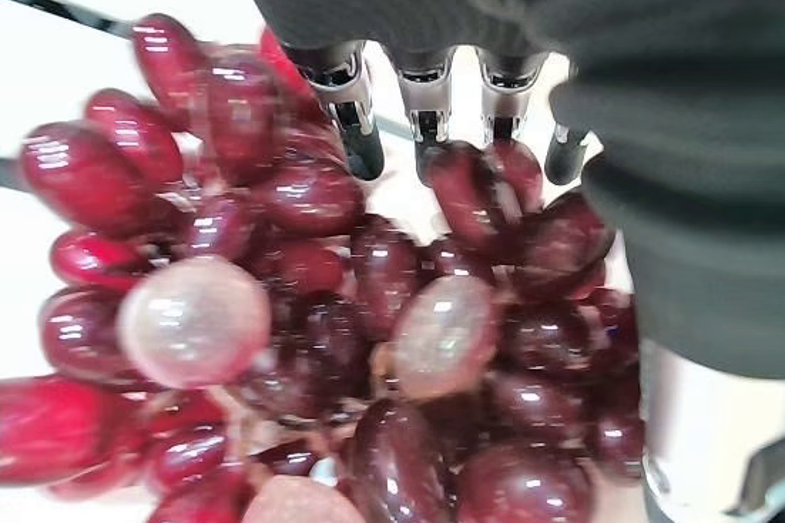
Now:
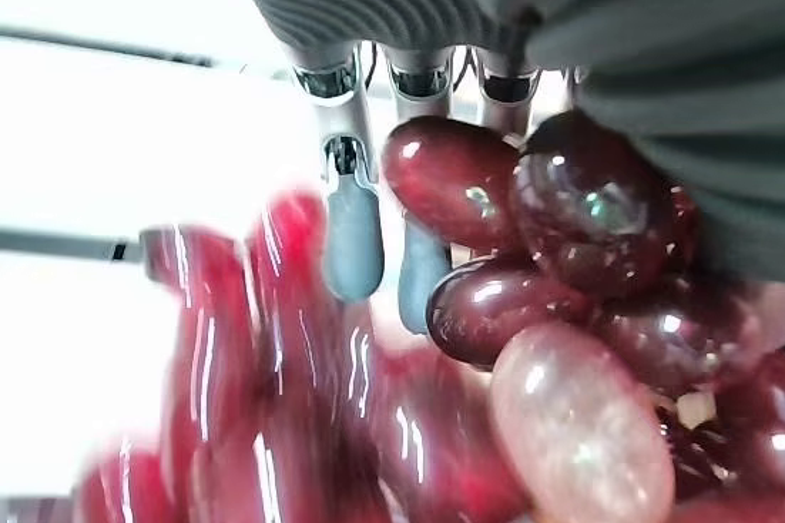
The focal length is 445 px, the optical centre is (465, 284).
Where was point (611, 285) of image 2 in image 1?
moved
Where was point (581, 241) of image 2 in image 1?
moved
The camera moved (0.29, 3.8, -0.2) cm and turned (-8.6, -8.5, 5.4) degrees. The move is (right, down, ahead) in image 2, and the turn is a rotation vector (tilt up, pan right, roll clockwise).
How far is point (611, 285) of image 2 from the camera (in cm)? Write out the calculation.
In image 1: it moved, so can't triangulate
Depth ~ 6.2 cm
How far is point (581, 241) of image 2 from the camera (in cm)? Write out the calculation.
In image 1: it moved, so can't triangulate
Depth ~ 6.5 cm
